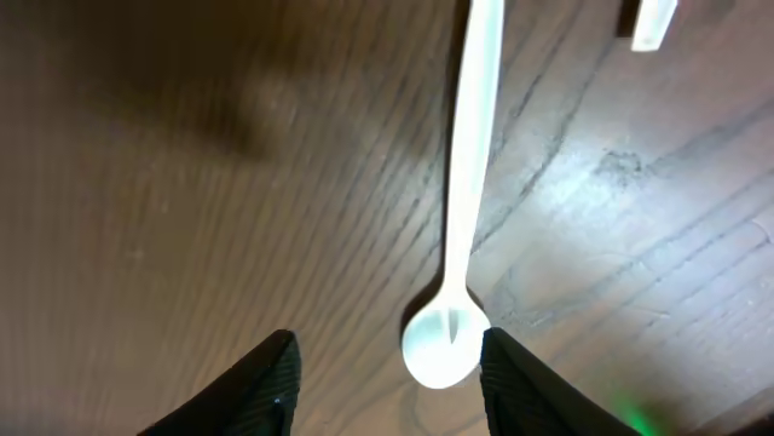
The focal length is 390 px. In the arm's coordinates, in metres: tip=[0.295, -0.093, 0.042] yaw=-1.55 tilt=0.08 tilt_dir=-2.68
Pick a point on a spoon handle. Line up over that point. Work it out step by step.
Spoon handle: at (479, 70)
Going straight down, the gripper lands at: (378, 238)
Gap right in the picture ≈ 0.029 m
Gap up in the picture ≈ 0.058 m
Picture right, in the arm's axes = (cos(yaw), sin(yaw)) = (cos(-1.55), sin(-1.55)) = (0.021, -1.000)
Picture up, in the arm's axes = (-sin(yaw), cos(yaw)) = (1.000, 0.021)
Move = gap right · picture right + gap up · picture up = 0.029 · (0.021, -1.000) + 0.058 · (1.000, 0.021) = (0.059, -0.028) m
Goal = tip + move = (0.295, -0.093) + (0.059, -0.028) = (0.354, -0.121) m
Distance to move = √(0.059² + (-0.028)²) = 0.065 m
Already lined up (within 0.02 m)? 0.065 ≥ 0.02, so no
